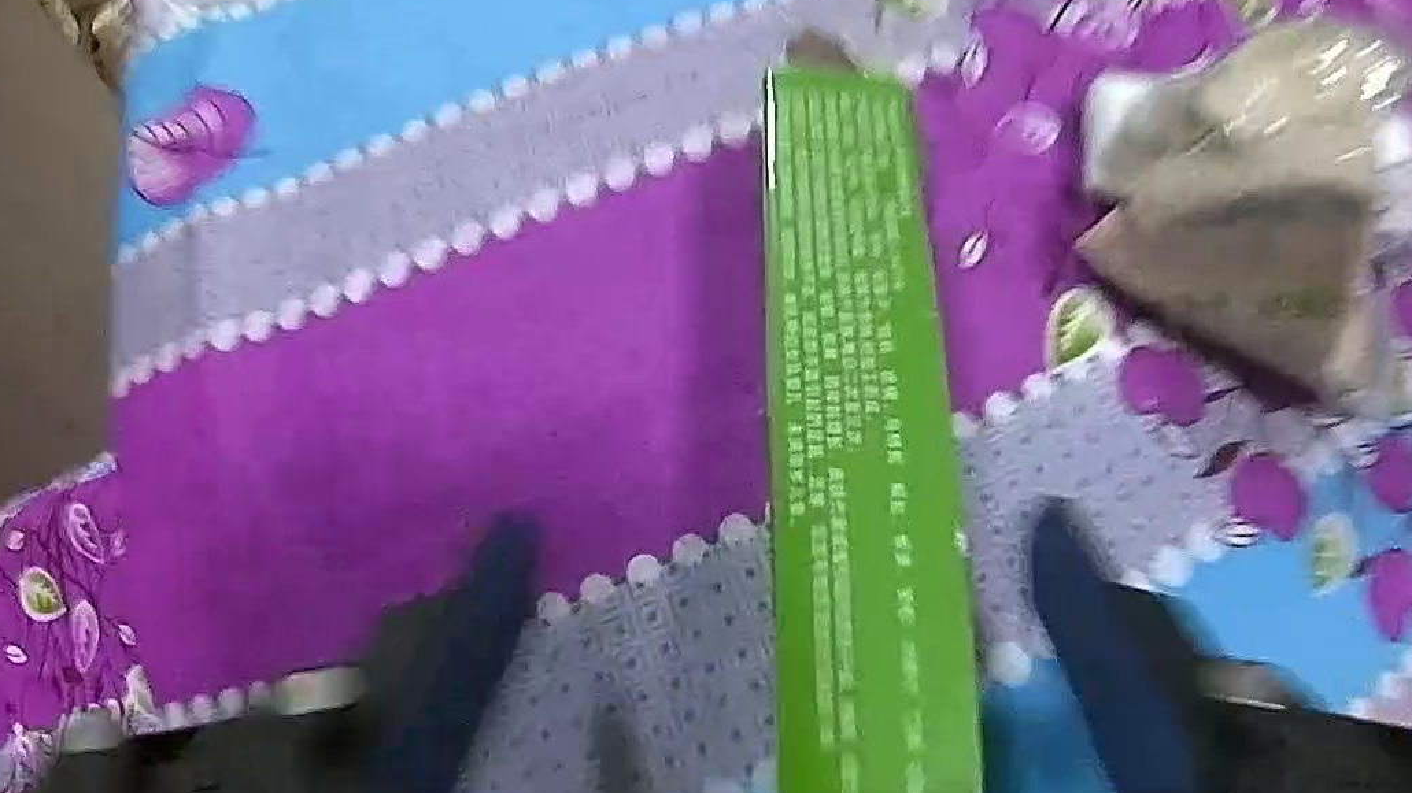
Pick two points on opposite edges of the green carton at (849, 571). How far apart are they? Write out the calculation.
Real span ≈ 2.4 cm
Endpoints: (774, 573), (966, 569)
Apparent span = √((966 - 774)² + (573 - 569)²) = 192 px
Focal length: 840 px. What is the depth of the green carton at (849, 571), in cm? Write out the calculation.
Distance = focal length × real span / apparent span = 840 × 2.4 / 192 = 10.5 cm
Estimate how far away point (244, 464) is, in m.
0.14
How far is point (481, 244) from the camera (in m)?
0.17
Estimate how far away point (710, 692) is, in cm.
12.9
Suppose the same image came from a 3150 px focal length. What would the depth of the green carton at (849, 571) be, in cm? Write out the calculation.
Distance = focal length × real span / apparent span = 3150 × 2.4 / 192 = 39.4 cm
